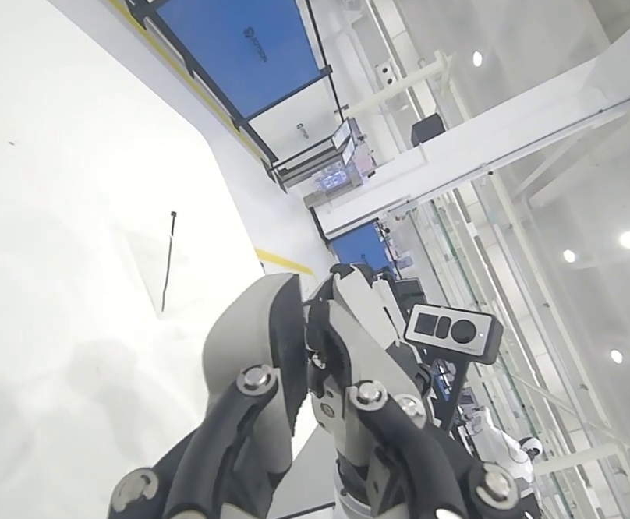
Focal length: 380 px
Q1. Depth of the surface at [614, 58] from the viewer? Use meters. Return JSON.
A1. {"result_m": 2.39}

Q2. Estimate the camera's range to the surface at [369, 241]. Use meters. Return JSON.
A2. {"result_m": 4.30}

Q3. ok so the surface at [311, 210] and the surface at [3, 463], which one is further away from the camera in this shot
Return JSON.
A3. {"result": "surface at [311, 210]"}

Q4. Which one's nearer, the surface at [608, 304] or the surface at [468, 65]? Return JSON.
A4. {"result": "surface at [608, 304]"}

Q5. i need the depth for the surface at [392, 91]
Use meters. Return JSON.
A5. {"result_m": 4.48}

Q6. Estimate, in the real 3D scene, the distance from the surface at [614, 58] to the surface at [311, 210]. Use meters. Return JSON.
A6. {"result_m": 2.95}

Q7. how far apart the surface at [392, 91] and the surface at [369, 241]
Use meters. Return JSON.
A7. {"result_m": 1.81}

